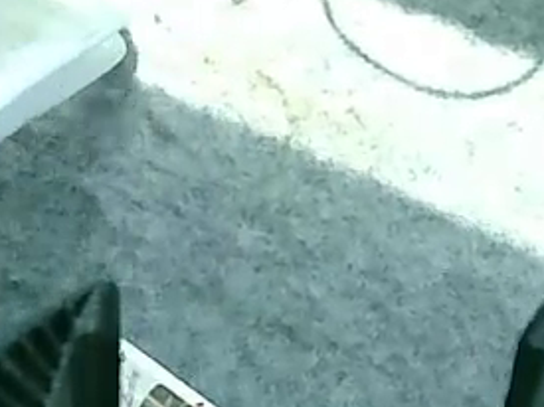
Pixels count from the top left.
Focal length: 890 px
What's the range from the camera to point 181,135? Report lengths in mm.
I'd estimate 287 mm.
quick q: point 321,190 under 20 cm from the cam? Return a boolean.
false
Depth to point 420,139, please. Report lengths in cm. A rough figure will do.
That's 31 cm.
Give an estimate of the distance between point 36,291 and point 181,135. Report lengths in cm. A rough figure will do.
They're about 7 cm apart.
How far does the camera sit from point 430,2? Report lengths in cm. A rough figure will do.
34 cm or so.
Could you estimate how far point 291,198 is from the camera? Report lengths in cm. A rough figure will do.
28 cm.
